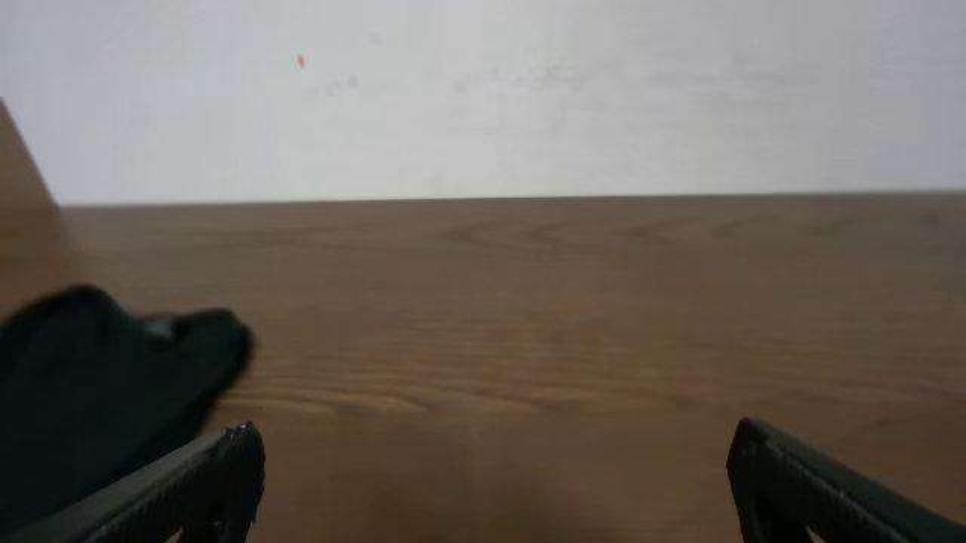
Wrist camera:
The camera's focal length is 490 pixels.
Relative to my fingertips, how far to the side is the black garment @ (x=91, y=383)? (Unit: cm) Tell me briefly.
Something like 24.6 cm to the left.
How much further along its pointing direction must the tool tip go to reach the level of the black garment @ (x=91, y=383)? (Unit: cm) Tell me briefly.
16.9 cm along the approach axis.
